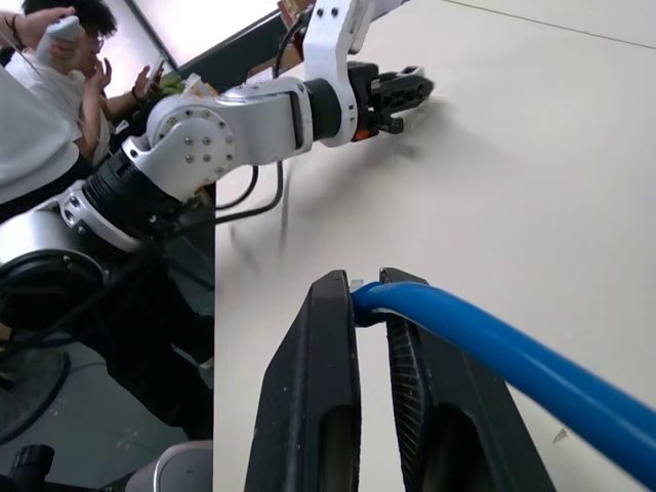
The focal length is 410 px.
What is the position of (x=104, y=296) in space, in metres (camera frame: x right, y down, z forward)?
(-0.160, 0.036, 0.293)

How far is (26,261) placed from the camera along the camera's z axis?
25.8 centimetres

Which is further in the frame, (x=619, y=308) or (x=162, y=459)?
(x=162, y=459)

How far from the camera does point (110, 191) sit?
28.1 centimetres

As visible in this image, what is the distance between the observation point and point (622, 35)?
338mm

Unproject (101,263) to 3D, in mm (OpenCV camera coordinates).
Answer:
(-162, 12, 294)

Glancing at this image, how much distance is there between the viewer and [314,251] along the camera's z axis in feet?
1.099

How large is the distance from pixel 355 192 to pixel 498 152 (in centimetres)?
12.2

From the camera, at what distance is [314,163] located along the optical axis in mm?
428

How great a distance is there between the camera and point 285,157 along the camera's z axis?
0.315 m

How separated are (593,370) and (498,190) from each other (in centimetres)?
14.2

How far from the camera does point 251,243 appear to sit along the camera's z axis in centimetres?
38.0

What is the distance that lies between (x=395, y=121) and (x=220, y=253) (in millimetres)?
204

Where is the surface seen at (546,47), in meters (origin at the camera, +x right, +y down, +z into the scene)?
(0.213, -0.190, 0.382)

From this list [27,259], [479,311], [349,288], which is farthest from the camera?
[27,259]

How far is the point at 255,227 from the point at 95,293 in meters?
0.155

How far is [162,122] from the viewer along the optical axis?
10.56 inches

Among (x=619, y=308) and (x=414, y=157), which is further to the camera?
(x=414, y=157)

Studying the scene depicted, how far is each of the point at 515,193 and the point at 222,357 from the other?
9.36 inches

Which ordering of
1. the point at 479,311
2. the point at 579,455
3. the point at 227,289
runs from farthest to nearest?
the point at 227,289
the point at 579,455
the point at 479,311

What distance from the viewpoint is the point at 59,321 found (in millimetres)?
279

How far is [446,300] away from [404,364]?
0.62 inches

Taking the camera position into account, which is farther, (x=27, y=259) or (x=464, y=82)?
(x=464, y=82)
